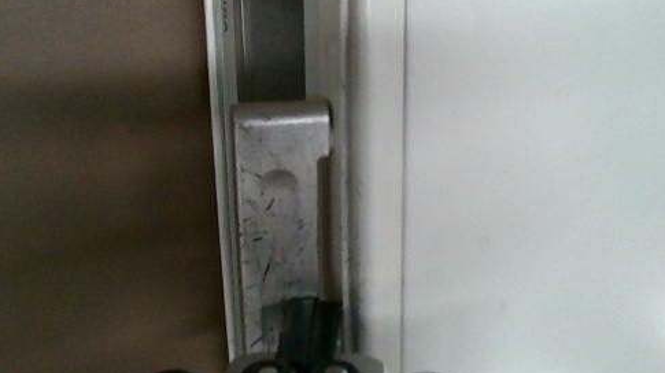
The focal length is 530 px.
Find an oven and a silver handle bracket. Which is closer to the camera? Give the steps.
Oven: pixel (555, 154), depth ≈ 16.7 cm
Silver handle bracket: pixel (279, 209), depth ≈ 14.2 cm
Compare the depths: 14.2 < 16.7
Closer: silver handle bracket
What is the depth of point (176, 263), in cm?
32.7
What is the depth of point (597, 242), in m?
0.186
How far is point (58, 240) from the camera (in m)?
0.292
